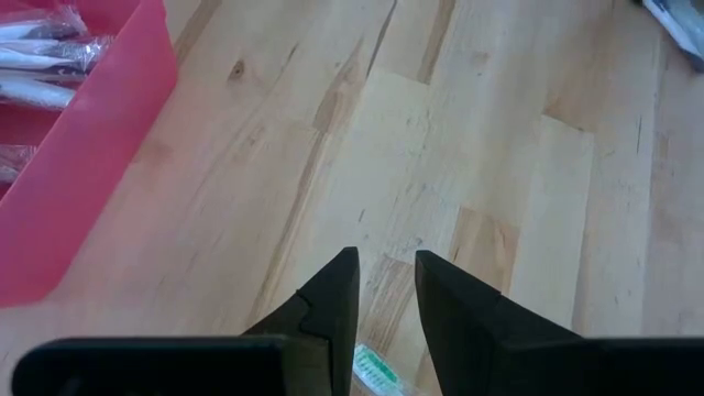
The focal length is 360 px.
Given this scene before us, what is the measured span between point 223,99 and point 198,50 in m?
0.043

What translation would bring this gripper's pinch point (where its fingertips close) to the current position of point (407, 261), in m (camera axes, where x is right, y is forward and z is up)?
(0.022, 0.109, -0.018)

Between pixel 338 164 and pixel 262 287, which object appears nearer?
pixel 262 287

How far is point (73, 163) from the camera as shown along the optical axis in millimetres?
168

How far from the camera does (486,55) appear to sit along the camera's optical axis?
27.2 centimetres

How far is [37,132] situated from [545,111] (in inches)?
13.11

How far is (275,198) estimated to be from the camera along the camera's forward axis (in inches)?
8.64

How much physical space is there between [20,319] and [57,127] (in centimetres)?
10.9

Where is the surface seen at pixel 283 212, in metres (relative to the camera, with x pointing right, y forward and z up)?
(-0.044, 0.217, -0.007)

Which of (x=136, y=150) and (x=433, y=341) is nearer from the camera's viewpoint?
(x=433, y=341)

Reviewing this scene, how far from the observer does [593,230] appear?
0.241m

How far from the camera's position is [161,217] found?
0.681 ft

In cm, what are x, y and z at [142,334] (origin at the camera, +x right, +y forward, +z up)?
(-11.4, 18.9, -7.2)

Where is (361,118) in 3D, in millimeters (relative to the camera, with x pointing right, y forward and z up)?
(4, 243, 56)

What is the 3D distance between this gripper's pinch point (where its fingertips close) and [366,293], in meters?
0.107

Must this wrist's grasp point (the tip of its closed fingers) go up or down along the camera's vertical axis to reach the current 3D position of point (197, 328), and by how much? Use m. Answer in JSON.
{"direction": "down", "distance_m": 0.050}

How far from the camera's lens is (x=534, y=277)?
0.226 m

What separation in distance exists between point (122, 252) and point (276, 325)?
0.592ft

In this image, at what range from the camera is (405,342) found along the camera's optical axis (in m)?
0.205

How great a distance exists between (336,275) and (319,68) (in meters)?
0.199

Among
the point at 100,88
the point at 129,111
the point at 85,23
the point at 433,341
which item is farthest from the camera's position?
the point at 85,23

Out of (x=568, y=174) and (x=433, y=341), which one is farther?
(x=568, y=174)

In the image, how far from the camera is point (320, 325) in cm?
6.2

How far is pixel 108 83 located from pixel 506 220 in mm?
239

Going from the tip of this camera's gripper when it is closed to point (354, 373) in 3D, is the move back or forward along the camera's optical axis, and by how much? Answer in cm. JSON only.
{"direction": "forward", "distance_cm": 8.7}

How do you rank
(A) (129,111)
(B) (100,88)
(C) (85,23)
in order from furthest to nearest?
(C) (85,23), (A) (129,111), (B) (100,88)

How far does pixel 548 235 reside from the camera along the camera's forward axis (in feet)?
0.773
